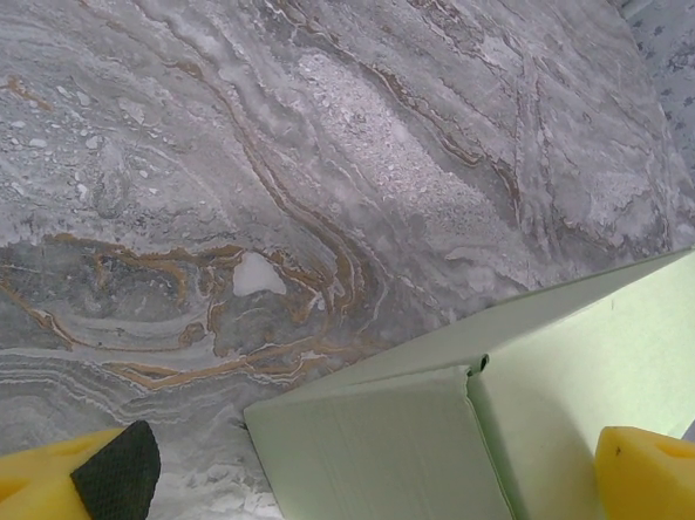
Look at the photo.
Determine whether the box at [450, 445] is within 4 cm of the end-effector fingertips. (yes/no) Yes
